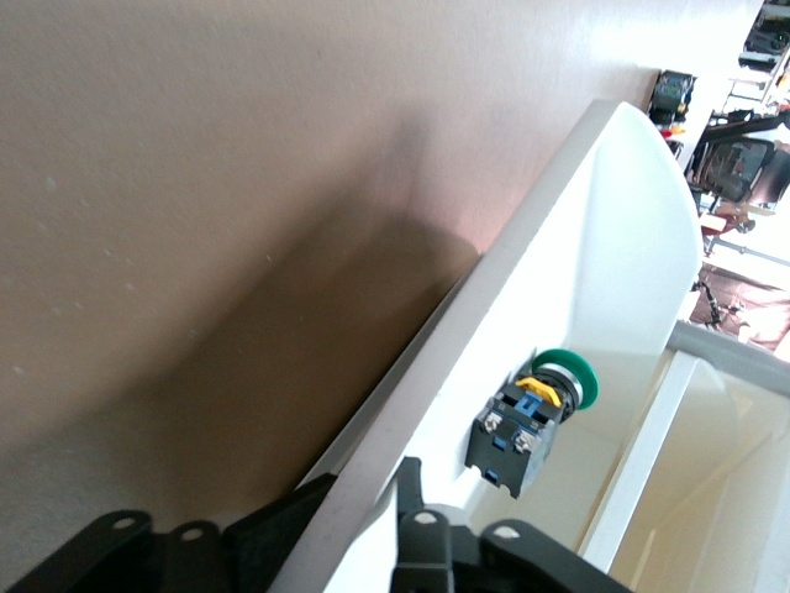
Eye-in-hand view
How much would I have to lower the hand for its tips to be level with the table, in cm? 7.5 centimeters
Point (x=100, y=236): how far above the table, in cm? 0.0 centimeters
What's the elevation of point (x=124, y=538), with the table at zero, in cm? 6.0 centimeters
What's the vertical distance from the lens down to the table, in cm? 13.6 centimeters
